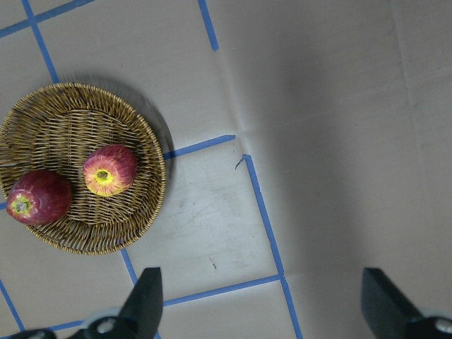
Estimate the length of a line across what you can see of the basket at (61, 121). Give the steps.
Real size ~ 25.0 cm
Edges: (82, 84), (82, 253)
Apparent size = 253 - 84 = 169 px
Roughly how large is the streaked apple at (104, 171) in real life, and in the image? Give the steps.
Real size ~ 6.9 cm
Edges: (85, 178), (136, 161)
Apparent size = sqrt((136 - 85)**2 + (178 - 161)**2) = 54 px
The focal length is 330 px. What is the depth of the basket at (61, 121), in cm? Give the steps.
Distance from the camera = focal length * real size / apparent size = 330 * 25.0 / 169 = 48.8 cm
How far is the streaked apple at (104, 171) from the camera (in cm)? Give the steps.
Distance from the camera = focal length * real size / apparent size = 330 * 6.9 / 54 = 42.2 cm
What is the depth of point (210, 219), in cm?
51.2
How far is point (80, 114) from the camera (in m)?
0.477
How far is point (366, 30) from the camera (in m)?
0.431
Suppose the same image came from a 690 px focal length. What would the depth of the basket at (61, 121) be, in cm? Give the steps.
Distance from the camera = focal length * real size / apparent size = 690 * 25.0 / 169 = 102.1 cm
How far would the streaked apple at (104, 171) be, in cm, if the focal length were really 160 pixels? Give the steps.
Distance from the camera = focal length * real size / apparent size = 160 * 6.9 / 54 = 20.4 cm
